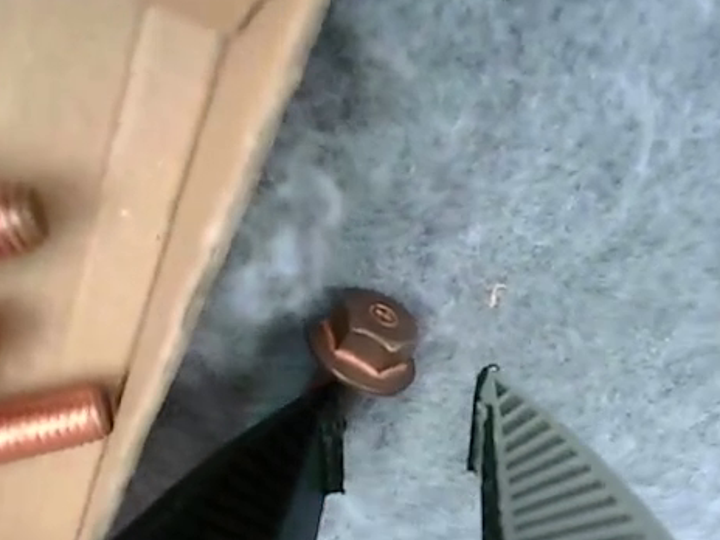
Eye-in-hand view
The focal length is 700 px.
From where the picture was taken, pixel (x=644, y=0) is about 100 mm away.
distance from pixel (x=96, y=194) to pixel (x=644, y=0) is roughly 82 mm
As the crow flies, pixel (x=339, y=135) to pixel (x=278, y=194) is 13 mm.
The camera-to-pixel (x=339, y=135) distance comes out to 102 mm.
